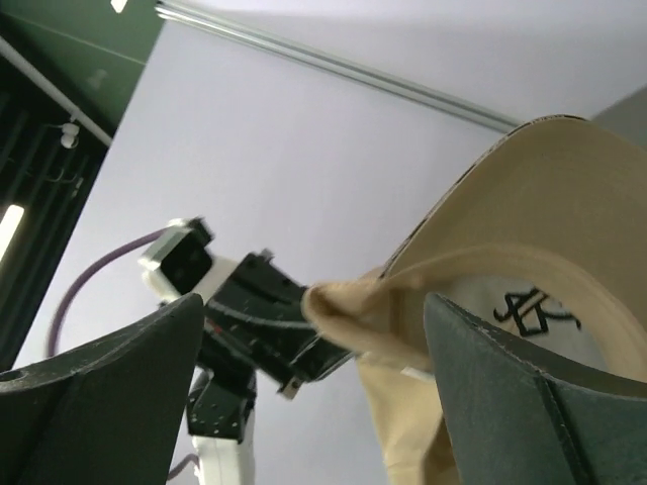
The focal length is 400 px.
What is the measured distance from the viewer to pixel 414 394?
0.739 ft

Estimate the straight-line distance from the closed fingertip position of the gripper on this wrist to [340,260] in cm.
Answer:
69.1

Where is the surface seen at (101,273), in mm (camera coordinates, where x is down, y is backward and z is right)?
(55, -784, -442)

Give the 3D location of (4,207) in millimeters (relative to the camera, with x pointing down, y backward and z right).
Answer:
(-191, -1956, -1594)

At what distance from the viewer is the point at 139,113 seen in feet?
2.744

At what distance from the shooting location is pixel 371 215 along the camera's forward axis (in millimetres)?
856

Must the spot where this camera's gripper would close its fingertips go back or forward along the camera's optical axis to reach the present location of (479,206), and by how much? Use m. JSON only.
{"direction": "forward", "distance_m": 0.055}

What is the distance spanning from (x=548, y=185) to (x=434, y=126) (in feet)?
2.410

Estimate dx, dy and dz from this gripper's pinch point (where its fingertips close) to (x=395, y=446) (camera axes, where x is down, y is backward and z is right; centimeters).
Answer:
(9.6, -8.0, 4.6)

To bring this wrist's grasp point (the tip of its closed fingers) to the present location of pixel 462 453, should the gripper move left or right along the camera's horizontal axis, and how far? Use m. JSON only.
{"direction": "right", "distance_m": 0.042}

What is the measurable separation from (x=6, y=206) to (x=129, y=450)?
244.6cm

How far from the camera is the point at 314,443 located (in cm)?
79.1

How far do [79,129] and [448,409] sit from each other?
2453 millimetres

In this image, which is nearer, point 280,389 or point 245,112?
point 280,389

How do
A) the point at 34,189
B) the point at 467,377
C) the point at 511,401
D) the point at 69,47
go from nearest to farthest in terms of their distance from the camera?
1. the point at 511,401
2. the point at 467,377
3. the point at 69,47
4. the point at 34,189

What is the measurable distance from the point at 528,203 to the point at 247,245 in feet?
2.205

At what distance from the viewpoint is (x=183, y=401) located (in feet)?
0.409

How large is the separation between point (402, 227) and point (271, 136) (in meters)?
0.346

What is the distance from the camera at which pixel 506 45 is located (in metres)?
0.685

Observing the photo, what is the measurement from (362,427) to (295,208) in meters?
0.472

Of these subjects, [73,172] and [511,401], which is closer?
[511,401]

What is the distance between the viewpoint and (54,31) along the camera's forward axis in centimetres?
155.9

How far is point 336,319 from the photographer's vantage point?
21.9 cm

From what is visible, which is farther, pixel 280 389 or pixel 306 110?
pixel 306 110

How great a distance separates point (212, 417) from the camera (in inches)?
15.33

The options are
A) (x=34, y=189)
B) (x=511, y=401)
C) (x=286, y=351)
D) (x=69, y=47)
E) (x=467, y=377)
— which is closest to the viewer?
(x=511, y=401)

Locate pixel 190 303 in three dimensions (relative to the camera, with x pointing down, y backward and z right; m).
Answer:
(0.019, -0.132, -0.044)
